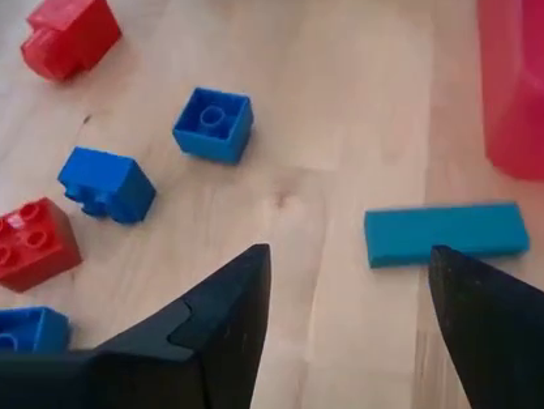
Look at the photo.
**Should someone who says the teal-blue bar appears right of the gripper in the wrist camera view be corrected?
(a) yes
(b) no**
(b)

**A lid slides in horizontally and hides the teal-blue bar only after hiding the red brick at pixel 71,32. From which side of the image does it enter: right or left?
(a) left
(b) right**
(a)

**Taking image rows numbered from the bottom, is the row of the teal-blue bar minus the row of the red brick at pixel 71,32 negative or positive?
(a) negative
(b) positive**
(a)

